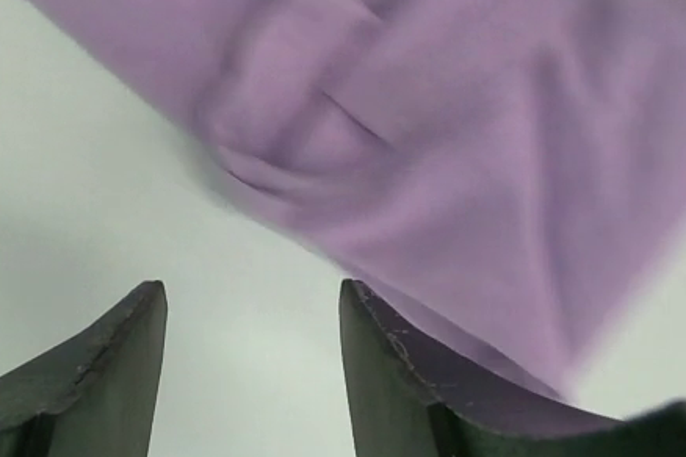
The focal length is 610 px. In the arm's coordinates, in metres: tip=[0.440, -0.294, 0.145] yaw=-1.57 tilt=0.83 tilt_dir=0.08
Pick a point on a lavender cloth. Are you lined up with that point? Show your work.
Lavender cloth: pixel (459, 63)
Spot straight below the gripper: (278, 248)
Error right in the image ≈ 0.079 m
Error up in the image ≈ 0.080 m
Image right, in the arm's axes = (cos(yaw), sin(yaw)) = (cos(-1.57), sin(-1.57)) = (0.001, -1.000)
Image up, in the arm's axes = (-sin(yaw), cos(yaw)) = (1.000, 0.001)
Move = error right × image right + error up × image up = 0.079 × (0.001, -1.000) + 0.080 × (1.000, 0.001) = (0.080, -0.079) m
Goal = tip + move = (0.440, -0.294) + (0.080, -0.079) = (0.520, -0.373) m
Length of the move = √(0.080² + (-0.079)²) = 0.112 m
Lined up (within 0.02 m)? 0.112 ≥ 0.02, so no
